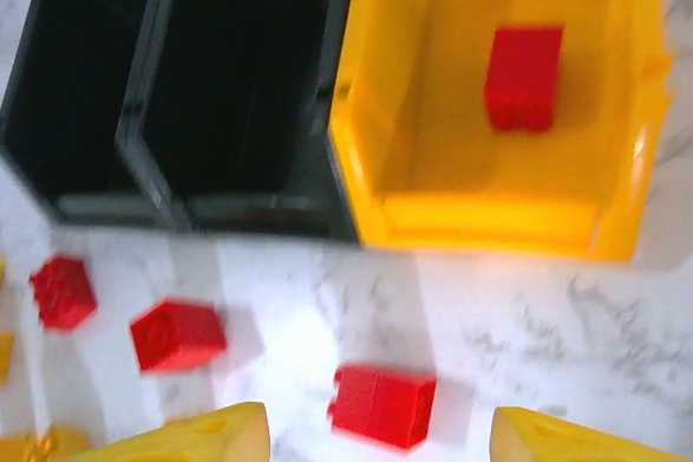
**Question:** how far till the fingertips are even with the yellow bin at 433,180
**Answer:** Moving straight along its axis, the tool tip reaches the level of the yellow bin at 433,180 after 17.6 cm.

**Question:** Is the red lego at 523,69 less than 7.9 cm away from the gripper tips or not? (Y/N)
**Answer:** N

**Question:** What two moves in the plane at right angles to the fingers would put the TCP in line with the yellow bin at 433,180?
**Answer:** To center the yellow bin at 433,180 on the tool axis, the gripper moves 2.8 cm to the right and 0.1 cm up.

